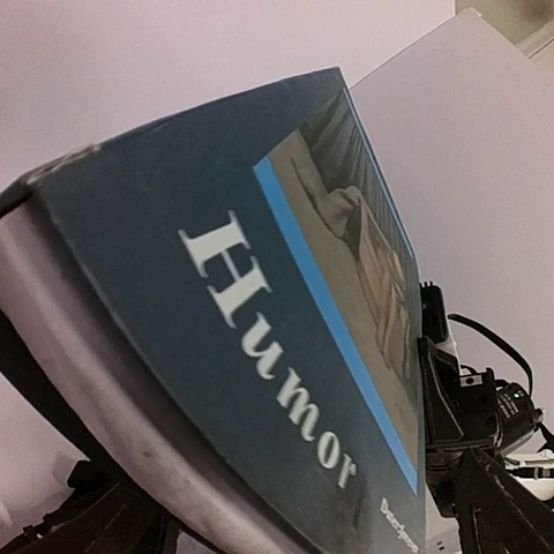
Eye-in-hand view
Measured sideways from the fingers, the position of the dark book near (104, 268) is 26 mm left.
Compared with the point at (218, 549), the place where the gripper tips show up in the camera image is higher.
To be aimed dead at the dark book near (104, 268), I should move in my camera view up.
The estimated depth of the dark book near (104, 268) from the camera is 41 mm.
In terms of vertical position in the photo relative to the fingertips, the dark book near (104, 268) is further up.
